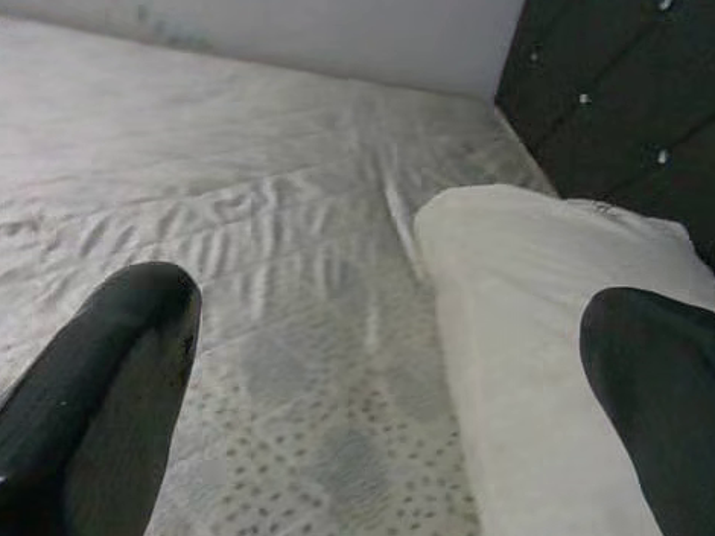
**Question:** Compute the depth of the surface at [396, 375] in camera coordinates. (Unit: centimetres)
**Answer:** Roughly 64.6 centimetres from the viewpoint.

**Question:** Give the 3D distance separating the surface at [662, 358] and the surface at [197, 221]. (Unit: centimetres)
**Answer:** Approximately 76.8 centimetres.

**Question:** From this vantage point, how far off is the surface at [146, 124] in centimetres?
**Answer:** The camera is 101.3 centimetres from the surface at [146, 124].

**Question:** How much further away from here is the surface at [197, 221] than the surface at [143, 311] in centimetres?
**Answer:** It's 72.3 centimetres farther away.

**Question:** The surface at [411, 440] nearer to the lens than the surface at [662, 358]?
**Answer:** no

